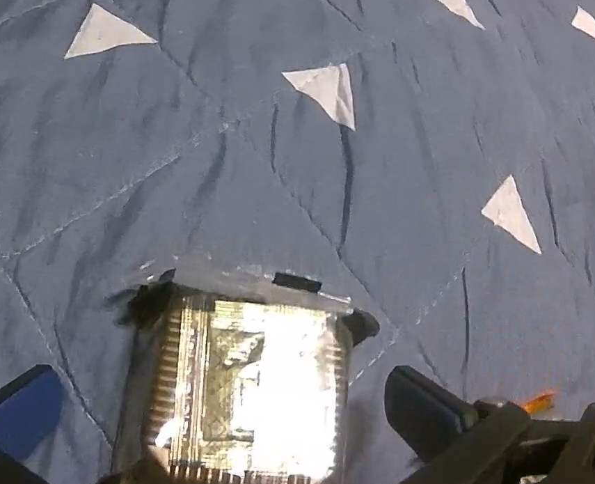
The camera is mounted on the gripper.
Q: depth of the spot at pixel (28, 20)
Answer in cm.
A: About 19.6 cm from the camera.
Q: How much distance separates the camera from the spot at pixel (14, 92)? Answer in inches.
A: Somewhere near 6.9 in.
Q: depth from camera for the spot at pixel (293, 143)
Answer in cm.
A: I'd estimate 20.7 cm.
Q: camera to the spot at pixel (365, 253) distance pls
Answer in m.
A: Roughly 0.195 m from the viewpoint.
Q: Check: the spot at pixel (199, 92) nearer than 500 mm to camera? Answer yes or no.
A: yes
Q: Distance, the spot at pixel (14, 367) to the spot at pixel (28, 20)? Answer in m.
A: Straight line: 0.156 m.
